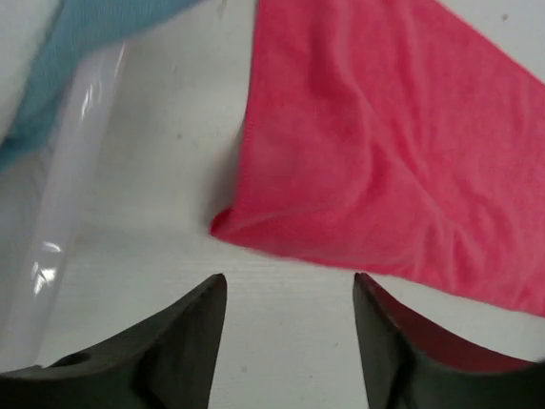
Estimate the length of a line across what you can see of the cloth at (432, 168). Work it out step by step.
Real size ≈ 24.1 cm
Edges: (409, 279), (463, 22)
Size in pixels = √((463 − 409)² + (279 − 22)²) = 263 px
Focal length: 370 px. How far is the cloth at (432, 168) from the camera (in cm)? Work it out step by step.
Depth = focal length × real size / size in pixels = 370 × 24.1 / 263 = 33.9 cm
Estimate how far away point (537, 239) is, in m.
0.44
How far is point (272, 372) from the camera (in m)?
0.31
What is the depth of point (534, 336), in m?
0.47
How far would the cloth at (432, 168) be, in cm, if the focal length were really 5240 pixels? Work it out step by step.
Depth = focal length × real size / size in pixels = 5240 × 24.1 / 263 = 480.2 cm
